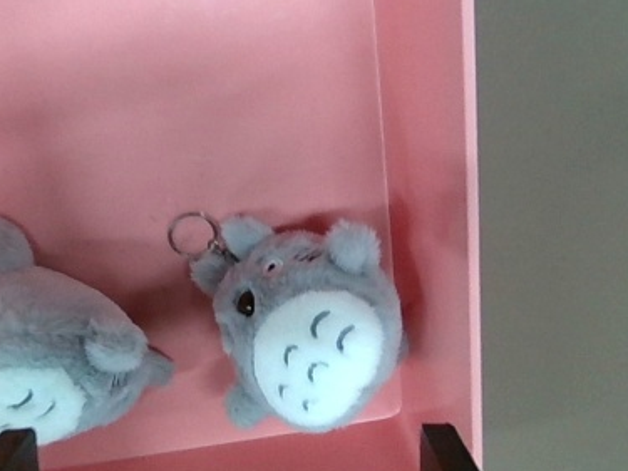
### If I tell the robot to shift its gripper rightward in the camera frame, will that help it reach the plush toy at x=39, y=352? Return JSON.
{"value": "no"}

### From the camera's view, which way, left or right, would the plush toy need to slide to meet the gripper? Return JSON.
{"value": "right"}

